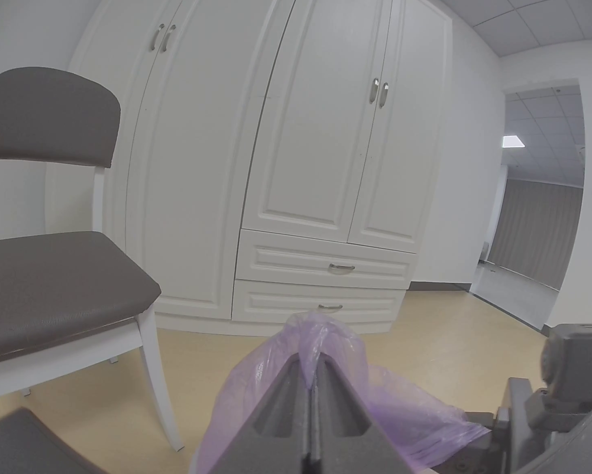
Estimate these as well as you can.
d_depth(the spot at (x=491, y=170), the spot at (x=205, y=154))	96.4 centimetres.
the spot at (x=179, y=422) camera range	38.2 centimetres.
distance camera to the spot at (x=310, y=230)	74.8 centimetres.
